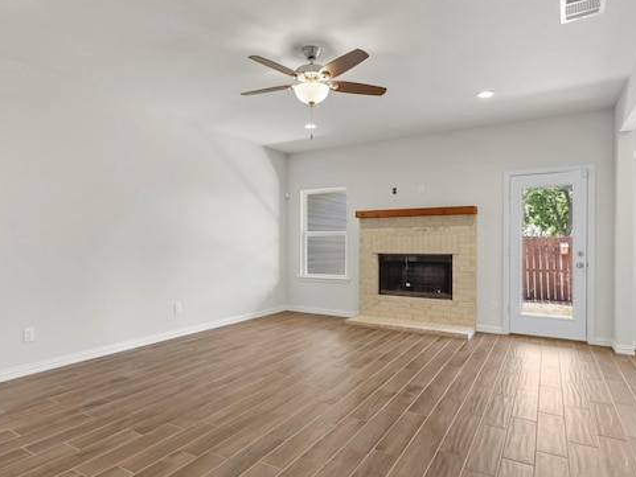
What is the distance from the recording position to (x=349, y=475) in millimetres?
1925

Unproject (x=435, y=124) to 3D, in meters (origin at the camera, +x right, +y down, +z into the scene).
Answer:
(1.53, -1.48, 5.21)

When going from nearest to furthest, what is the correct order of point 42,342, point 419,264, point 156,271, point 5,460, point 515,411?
point 5,460, point 515,411, point 42,342, point 156,271, point 419,264

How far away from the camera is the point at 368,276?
5982 mm

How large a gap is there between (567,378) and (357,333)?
7.63 ft

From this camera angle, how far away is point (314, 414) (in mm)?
2628

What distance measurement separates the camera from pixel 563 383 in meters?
3.26

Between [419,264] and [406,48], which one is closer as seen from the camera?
[406,48]

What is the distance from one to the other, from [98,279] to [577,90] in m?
5.24

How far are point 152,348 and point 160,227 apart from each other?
141cm

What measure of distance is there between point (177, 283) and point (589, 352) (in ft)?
15.6

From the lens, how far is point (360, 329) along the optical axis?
529 centimetres

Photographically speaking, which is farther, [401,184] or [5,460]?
[401,184]

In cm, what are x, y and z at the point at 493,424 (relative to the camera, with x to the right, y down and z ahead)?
(112, 120, 250)

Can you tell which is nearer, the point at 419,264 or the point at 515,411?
the point at 515,411

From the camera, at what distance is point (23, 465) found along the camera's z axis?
197 cm

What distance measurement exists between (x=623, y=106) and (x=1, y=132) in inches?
227

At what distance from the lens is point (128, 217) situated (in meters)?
4.27

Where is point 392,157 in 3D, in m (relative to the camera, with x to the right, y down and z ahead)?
(1.11, -1.21, 5.97)

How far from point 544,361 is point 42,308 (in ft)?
15.8

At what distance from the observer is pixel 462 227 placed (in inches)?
209

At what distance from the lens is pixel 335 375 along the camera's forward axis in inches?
134

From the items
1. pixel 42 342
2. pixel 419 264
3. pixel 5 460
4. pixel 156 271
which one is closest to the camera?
pixel 5 460
